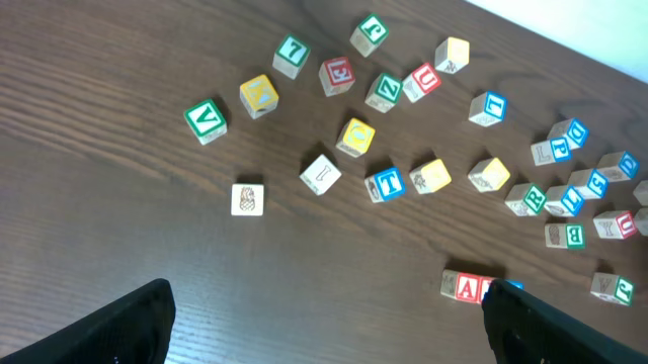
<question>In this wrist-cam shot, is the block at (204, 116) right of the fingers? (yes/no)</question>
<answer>no</answer>
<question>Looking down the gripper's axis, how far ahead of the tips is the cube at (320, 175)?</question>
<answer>Approximately 241 mm.</answer>
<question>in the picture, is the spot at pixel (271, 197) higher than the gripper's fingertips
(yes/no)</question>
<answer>Yes.</answer>
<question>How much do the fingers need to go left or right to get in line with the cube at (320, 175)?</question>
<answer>6 mm left, approximately.</answer>
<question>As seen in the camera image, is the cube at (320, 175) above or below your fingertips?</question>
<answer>In the camera image, the cube at (320, 175) is above the fingertips.</answer>
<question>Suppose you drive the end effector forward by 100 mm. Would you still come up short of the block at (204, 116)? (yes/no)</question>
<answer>yes</answer>
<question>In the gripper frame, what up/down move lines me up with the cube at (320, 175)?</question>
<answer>Go 73 mm down.</answer>
